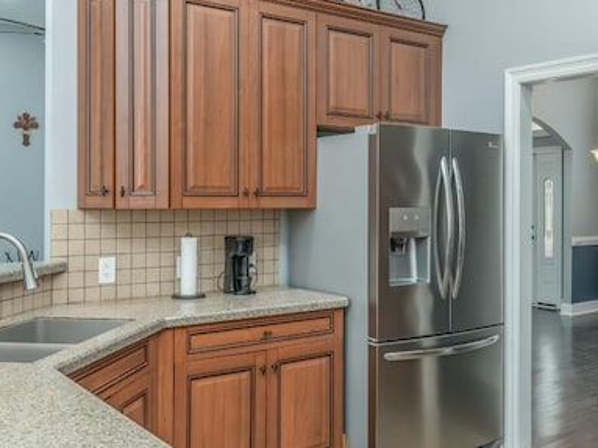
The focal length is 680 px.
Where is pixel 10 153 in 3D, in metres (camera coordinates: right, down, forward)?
(-2.72, -0.67, 6.61)

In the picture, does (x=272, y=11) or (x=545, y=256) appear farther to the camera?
(x=545, y=256)

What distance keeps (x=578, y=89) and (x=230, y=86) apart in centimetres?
627

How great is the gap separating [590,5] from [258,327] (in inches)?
89.8

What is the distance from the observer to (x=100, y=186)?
315 centimetres

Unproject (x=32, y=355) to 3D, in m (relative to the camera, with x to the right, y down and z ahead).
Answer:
(-0.97, 0.48, 2.55)

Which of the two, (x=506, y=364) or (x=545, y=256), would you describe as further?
(x=545, y=256)

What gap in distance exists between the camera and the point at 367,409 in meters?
3.26

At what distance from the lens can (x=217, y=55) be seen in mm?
3227

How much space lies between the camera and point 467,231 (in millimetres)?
3480

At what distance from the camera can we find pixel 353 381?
11.0 ft

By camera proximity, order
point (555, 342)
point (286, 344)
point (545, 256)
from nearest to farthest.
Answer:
point (286, 344) < point (555, 342) < point (545, 256)

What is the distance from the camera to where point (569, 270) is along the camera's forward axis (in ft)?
26.8

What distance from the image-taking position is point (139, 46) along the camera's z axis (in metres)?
3.08

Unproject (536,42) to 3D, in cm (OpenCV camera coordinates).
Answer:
(129, -98, 355)

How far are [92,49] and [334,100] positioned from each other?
123cm

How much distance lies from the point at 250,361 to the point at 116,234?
36.8 inches

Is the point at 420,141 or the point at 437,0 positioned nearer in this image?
the point at 420,141

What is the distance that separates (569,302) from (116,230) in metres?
6.41

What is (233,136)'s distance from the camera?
129 inches

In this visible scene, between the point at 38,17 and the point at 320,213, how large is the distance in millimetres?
4642

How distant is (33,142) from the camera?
671cm

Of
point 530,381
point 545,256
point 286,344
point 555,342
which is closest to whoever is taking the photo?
point 286,344
